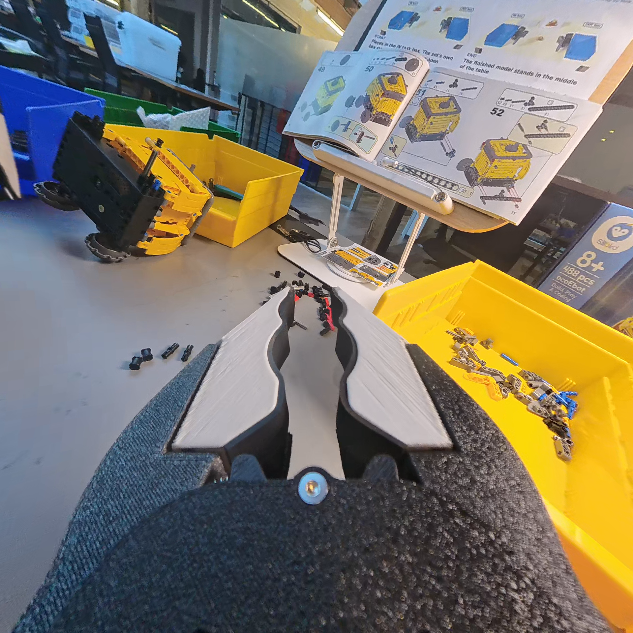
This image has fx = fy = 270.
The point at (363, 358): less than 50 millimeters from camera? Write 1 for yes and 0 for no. 0
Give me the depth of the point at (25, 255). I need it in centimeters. 26.1
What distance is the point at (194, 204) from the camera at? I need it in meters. 0.309
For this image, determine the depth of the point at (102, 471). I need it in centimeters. 5.7
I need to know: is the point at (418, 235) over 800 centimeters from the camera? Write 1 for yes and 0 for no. 0
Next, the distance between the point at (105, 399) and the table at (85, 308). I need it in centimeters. 10.3
